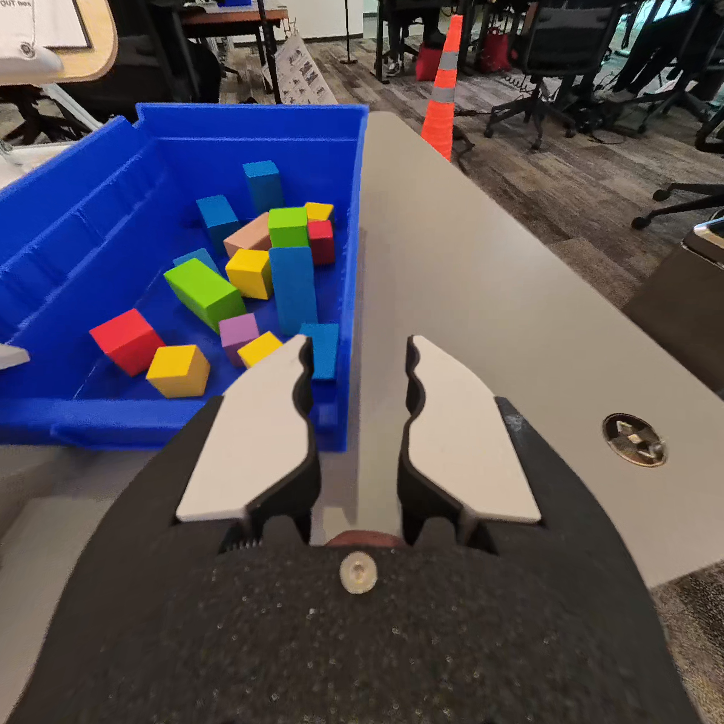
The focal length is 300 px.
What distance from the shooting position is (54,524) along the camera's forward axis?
0.164 m

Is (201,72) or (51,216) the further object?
(201,72)

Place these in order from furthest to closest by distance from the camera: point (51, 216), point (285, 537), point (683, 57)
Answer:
point (683, 57) → point (51, 216) → point (285, 537)

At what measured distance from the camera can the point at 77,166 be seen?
216 millimetres

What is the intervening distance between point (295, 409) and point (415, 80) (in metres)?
4.689

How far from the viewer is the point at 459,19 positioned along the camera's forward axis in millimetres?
1323

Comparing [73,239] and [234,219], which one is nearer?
[73,239]

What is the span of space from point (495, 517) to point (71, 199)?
31.2 centimetres

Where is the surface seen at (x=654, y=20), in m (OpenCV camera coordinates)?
(2.183, -2.548, 2.264)

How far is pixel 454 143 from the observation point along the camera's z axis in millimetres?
2280

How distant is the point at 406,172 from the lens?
0.426 m

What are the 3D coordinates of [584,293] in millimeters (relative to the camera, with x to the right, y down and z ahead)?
(197, -61, 270)

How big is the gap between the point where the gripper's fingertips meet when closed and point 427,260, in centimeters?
19.5

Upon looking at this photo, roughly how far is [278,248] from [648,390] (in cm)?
27.3

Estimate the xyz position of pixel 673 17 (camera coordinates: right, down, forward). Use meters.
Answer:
(2.167, -2.395, 2.114)

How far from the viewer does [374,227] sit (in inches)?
13.41

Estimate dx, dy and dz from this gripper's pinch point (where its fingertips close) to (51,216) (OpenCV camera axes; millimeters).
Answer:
(-203, -86, 57)

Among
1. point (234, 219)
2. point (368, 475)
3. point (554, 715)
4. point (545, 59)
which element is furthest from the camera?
point (545, 59)

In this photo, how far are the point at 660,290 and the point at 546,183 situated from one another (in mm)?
1232

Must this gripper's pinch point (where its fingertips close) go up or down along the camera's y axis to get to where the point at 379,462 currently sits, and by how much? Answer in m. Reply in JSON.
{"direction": "down", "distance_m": 0.070}

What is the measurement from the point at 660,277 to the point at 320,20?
6432 millimetres

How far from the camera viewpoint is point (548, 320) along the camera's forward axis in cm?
25.0

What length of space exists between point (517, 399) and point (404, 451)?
16.2 centimetres

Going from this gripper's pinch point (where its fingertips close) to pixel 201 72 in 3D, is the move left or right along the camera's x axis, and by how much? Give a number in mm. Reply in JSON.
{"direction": "left", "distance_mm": 835}

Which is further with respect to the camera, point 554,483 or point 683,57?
point 683,57

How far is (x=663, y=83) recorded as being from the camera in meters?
2.682

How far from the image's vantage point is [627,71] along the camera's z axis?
8.219 ft
